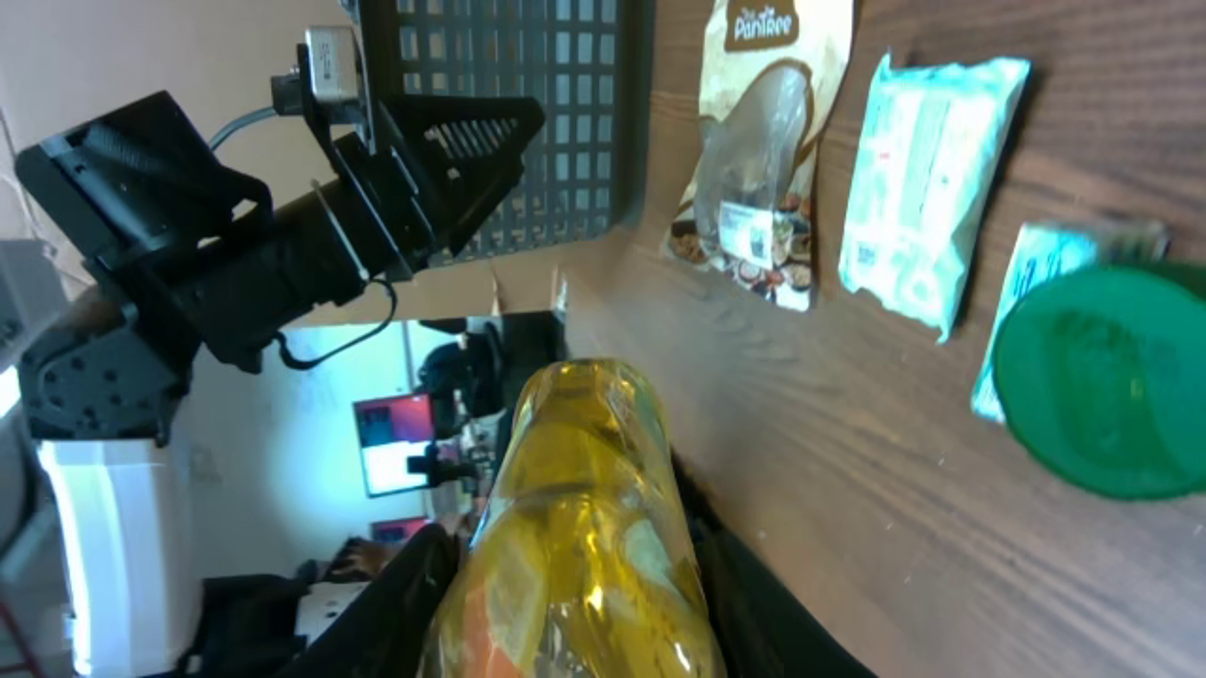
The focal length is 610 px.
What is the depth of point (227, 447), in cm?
364.3
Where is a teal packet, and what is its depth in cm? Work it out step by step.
Location: (939, 110)
Opposite edges: (882, 304), (954, 65)
Size in the image = sqrt((954 - 882)^2 + (304 - 65)^2) = 250 px
Actual size ≈ 12.2 cm
Depth = focal length * actual size / size in the image = 610 * 12.2 / 250 = 29.8 cm
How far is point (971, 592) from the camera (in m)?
0.312
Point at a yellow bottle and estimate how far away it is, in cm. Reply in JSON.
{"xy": [575, 594], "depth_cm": 8.3}
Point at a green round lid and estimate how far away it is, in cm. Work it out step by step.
Location: (1099, 356)
Opposite edges: (1099, 268), (1099, 492)
Size in the image = 492 - 268 = 224 px
Actual size ≈ 6.3 cm
Depth = focal length * actual size / size in the image = 610 * 6.3 / 224 = 17.2 cm
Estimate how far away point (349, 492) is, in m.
3.875
